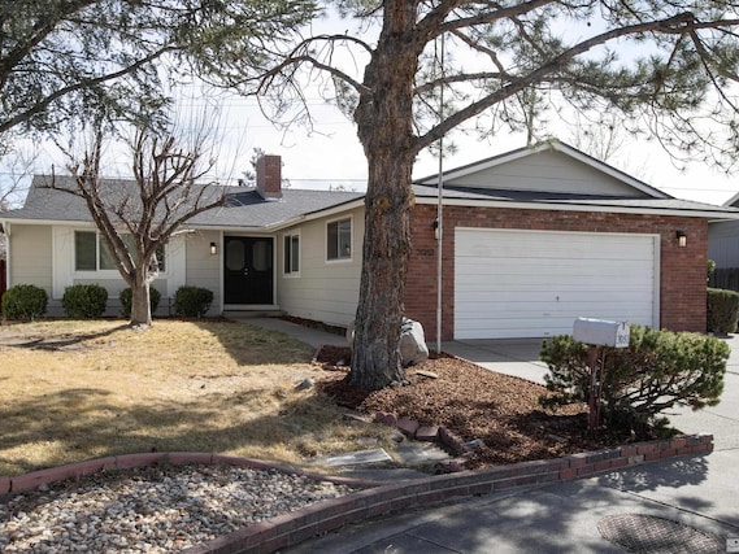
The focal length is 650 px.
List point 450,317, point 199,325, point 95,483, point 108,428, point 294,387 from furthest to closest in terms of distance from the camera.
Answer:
point 199,325
point 450,317
point 294,387
point 108,428
point 95,483

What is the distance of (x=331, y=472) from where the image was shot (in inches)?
190

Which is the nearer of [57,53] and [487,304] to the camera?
[57,53]

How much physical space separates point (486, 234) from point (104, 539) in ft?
31.7

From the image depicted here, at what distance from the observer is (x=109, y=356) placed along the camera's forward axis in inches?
379

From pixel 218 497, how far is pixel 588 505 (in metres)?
2.44

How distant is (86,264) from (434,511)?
575 inches

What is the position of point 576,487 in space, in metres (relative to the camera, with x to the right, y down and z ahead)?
(1.51, 1.54, 4.74)

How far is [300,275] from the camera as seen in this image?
16.3 metres

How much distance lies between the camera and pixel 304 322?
50.7 ft

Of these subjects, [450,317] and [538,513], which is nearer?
[538,513]

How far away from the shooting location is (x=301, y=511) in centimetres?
388

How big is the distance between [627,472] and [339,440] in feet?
7.70

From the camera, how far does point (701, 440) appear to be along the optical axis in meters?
5.55

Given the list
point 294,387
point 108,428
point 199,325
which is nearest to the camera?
point 108,428

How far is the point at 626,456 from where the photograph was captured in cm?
522

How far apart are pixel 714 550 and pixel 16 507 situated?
393 centimetres

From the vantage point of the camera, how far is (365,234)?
23.6 feet

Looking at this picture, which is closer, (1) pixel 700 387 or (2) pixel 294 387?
(1) pixel 700 387

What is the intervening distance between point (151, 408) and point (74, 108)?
154 inches

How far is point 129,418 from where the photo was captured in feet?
18.4

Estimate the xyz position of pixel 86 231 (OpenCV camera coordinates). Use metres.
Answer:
(-7.25, -1.16, 16.51)

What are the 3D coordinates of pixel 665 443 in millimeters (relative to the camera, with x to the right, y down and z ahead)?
(2474, 1389, 5424)
